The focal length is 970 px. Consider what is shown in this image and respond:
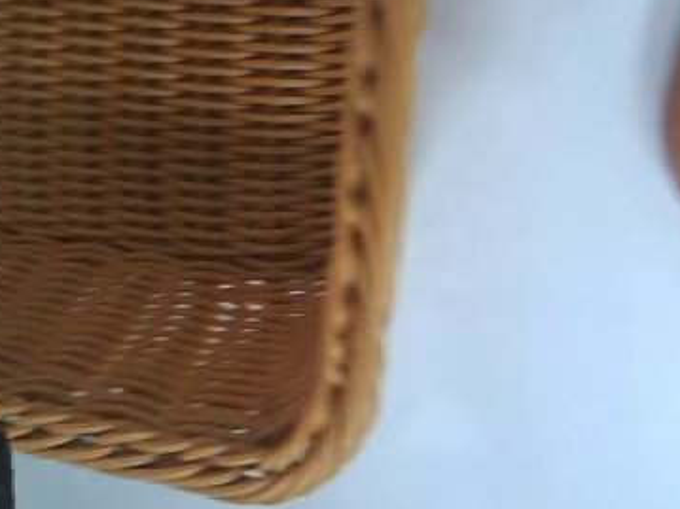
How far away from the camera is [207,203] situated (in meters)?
0.32

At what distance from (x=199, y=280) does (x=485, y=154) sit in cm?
10.1

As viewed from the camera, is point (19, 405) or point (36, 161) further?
point (36, 161)

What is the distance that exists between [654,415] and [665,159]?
77 millimetres

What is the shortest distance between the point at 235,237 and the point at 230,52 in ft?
0.19

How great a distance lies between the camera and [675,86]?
25.9cm

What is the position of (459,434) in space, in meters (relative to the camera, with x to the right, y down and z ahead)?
(0.038, 0.058, 0.312)

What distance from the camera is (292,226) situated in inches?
12.18

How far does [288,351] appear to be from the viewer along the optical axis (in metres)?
0.28

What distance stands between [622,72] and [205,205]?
136mm

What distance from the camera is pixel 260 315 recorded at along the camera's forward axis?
0.30 meters

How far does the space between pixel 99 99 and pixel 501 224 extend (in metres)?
0.14

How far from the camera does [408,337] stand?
1.015ft

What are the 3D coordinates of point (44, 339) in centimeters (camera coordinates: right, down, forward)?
(-8.7, 2.5, 29.1)

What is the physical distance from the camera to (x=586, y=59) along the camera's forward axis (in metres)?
0.28

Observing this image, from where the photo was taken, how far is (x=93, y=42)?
0.32 meters

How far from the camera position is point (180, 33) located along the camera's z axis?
30.9 cm

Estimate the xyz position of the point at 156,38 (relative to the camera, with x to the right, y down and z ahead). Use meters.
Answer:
(-0.058, -0.069, 0.312)

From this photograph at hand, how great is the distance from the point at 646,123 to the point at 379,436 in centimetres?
13.2
